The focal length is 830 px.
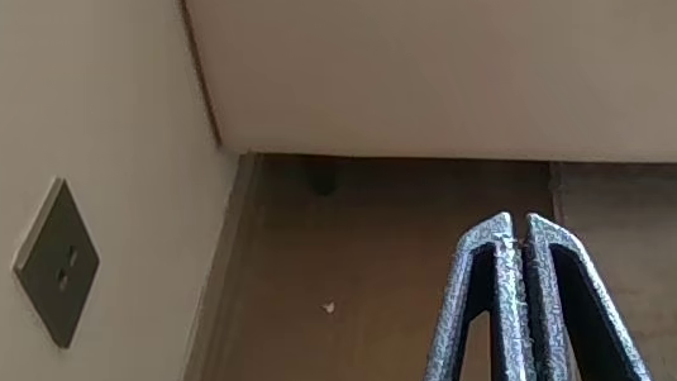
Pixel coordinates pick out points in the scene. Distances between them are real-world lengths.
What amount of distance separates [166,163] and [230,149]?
18.3 centimetres

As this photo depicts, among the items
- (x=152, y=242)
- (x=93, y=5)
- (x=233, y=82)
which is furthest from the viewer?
(x=233, y=82)

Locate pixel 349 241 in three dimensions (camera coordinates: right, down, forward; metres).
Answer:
(0.015, 0.067, 1.072)

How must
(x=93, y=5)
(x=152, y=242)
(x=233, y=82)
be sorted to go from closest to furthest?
(x=93, y=5) < (x=152, y=242) < (x=233, y=82)

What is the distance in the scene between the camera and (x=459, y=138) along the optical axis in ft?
3.064

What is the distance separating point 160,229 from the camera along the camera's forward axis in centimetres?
78.9

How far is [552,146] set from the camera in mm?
926

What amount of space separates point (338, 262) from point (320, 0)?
34.3 cm

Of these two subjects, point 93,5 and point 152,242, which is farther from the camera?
point 152,242

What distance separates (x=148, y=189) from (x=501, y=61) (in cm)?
37.0

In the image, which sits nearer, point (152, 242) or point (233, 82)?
point (152, 242)

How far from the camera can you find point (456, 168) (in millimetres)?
1152

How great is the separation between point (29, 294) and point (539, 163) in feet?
2.546

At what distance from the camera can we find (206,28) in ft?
2.861

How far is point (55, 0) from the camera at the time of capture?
590 mm

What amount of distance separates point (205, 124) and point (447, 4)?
294 mm

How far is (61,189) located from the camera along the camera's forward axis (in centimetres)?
57.9

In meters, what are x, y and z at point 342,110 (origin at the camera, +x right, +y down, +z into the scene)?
(0.005, -0.083, 0.923)

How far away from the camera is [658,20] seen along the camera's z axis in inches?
31.76

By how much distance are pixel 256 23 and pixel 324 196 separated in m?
0.329

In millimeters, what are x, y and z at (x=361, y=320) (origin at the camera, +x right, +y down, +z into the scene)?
(26, 156, 978)

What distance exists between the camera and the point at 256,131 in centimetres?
95.6
